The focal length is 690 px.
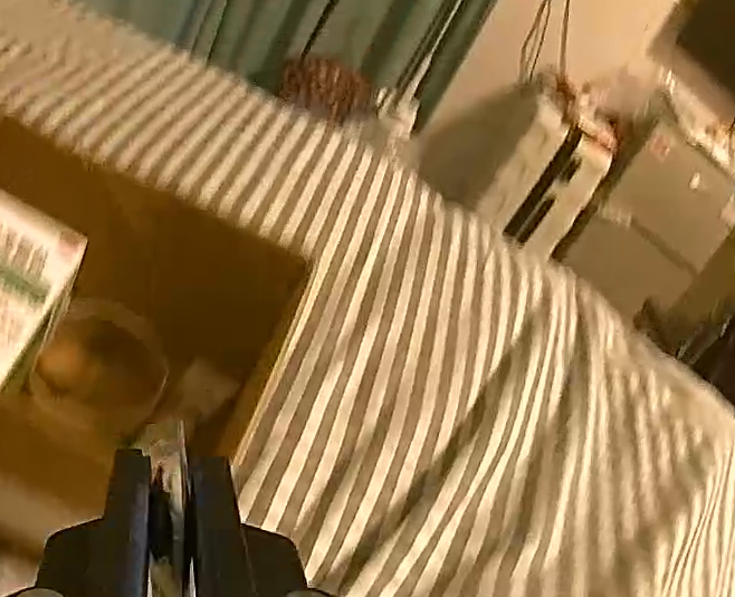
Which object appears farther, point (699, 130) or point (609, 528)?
point (699, 130)

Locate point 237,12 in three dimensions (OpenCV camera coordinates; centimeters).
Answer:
(-41.7, -101.3, 226.5)

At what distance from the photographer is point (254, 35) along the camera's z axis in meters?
2.318

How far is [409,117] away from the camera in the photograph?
1.752 m

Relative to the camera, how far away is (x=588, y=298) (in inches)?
27.81

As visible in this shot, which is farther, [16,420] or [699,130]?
[699,130]

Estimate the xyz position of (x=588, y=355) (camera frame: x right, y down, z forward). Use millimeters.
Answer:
(205, 50, 608)

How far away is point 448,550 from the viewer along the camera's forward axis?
15.37 inches

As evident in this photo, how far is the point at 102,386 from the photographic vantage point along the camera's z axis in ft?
1.226

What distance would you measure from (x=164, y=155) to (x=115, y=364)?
235 mm

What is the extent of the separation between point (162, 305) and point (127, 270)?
0.100 ft

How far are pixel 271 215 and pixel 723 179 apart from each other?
67.44 inches

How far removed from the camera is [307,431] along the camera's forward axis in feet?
1.393

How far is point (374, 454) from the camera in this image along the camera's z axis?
42.6cm

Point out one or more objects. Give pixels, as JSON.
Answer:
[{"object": "round clear container", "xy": [103, 367]}]

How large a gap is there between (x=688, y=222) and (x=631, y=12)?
2.249ft

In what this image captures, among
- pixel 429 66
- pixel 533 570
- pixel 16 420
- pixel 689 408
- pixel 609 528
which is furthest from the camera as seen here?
pixel 429 66

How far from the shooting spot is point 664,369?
666mm
